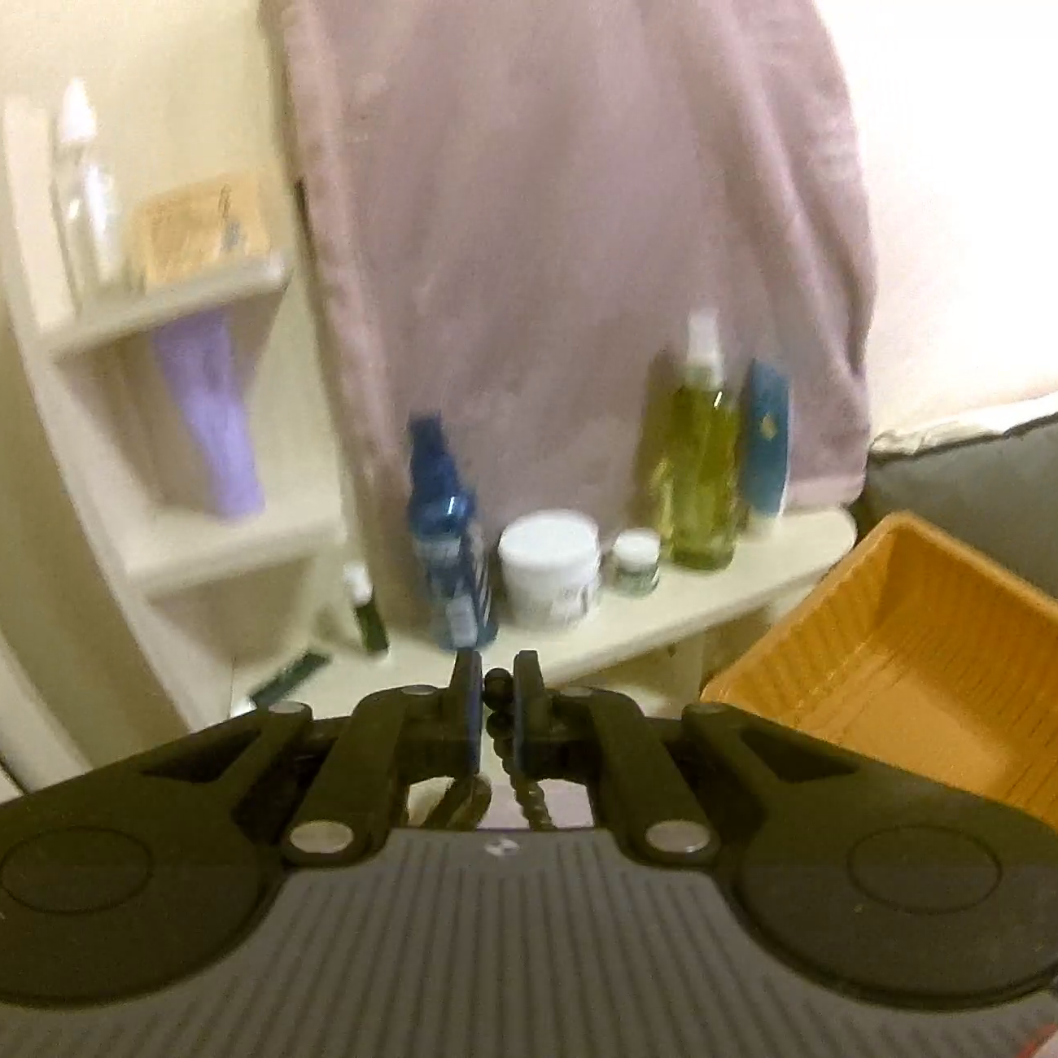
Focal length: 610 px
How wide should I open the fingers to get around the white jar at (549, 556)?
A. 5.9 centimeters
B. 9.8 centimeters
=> A. 5.9 centimeters
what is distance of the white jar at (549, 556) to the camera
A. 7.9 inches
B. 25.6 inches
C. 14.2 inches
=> C. 14.2 inches
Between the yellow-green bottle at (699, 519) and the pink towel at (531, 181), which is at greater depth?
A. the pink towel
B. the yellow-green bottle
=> B. the yellow-green bottle
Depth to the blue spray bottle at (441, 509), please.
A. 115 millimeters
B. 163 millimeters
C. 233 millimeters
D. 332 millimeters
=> D. 332 millimeters
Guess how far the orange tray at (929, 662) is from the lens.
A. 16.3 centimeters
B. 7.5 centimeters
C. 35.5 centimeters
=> C. 35.5 centimeters
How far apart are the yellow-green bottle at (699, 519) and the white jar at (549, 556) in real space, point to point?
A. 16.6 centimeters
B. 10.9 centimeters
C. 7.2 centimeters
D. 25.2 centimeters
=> B. 10.9 centimeters
